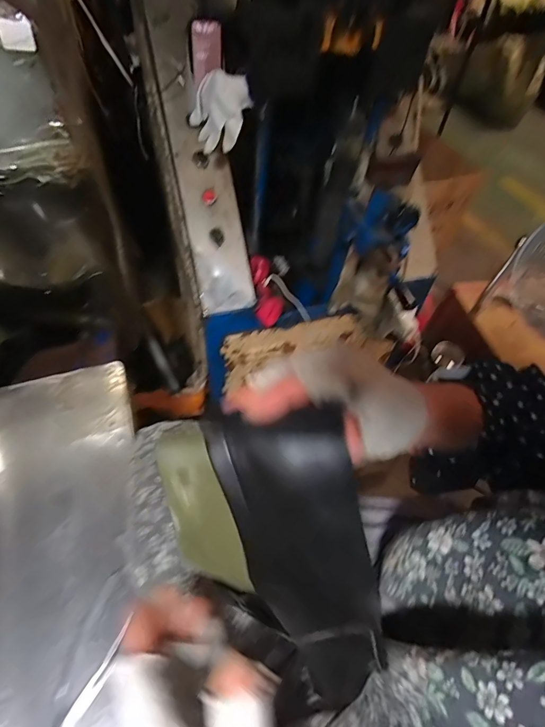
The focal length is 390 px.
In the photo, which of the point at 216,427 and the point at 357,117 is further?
the point at 357,117

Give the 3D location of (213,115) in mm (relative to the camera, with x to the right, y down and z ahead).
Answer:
(-112, -473, 745)

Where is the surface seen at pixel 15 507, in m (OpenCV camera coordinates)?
(-0.317, 0.177, 0.480)

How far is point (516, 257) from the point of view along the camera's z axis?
1486mm

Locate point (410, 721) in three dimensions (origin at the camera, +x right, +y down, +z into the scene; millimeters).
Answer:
(82, 214, 232)

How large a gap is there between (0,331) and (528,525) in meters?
0.77

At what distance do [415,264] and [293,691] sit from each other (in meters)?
1.02

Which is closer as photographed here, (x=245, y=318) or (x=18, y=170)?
(x=18, y=170)

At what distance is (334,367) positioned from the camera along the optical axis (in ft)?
0.76

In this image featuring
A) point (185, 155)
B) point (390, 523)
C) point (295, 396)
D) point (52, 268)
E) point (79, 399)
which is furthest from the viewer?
point (185, 155)

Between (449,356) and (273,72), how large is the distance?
3.901ft

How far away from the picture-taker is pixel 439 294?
1.64 m

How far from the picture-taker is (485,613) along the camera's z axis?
0.825 feet

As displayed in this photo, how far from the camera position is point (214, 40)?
77.6 centimetres

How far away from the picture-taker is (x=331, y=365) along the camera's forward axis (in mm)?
233

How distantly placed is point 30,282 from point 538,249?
5.159 feet

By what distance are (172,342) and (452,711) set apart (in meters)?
1.19

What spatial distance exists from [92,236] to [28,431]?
0.32m

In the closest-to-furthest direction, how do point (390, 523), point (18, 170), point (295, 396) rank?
point (295, 396), point (390, 523), point (18, 170)

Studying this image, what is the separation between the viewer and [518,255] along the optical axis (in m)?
1.46

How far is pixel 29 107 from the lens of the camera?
0.45m

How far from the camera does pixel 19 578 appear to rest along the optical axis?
0.44m

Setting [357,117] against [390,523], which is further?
[357,117]
